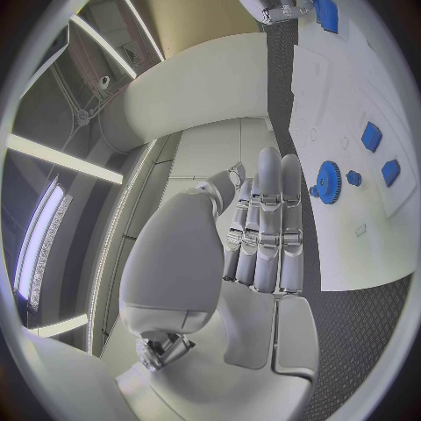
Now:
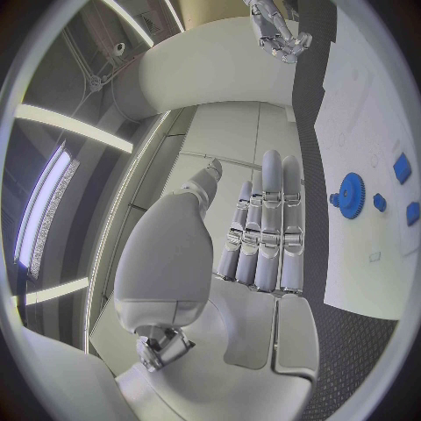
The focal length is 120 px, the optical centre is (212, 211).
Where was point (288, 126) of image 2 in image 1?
[269, 135]
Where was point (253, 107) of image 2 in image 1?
[234, 124]
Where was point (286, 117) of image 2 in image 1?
[266, 127]
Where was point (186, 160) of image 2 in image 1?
[175, 184]
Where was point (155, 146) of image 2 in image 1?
[145, 175]
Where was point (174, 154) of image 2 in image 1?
[163, 181]
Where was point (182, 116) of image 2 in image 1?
[169, 143]
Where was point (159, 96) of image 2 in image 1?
[144, 125]
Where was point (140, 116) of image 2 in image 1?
[128, 147]
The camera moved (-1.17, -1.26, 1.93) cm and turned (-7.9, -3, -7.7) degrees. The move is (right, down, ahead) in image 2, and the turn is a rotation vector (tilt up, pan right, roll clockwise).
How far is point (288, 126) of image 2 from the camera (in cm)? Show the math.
Match in image 1: (269, 135)
Lens distortion: too large to triangulate
Depth ≈ 101.4 cm
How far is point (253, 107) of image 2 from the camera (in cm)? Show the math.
Match in image 1: (234, 124)
Lens distortion: too large to triangulate
Depth ≈ 117.4 cm
